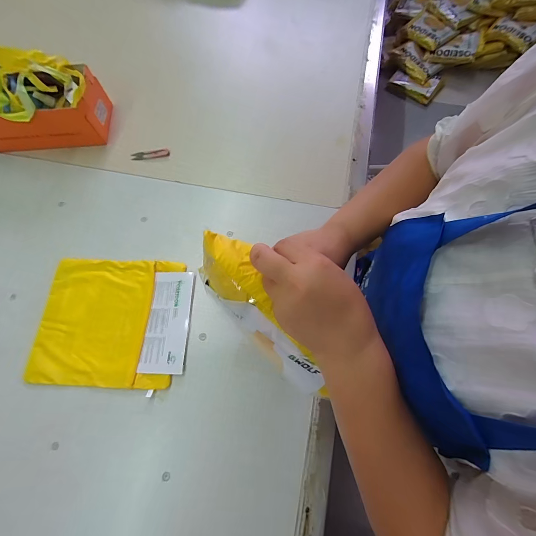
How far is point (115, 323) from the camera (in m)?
0.567
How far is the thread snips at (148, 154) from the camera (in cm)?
70.0
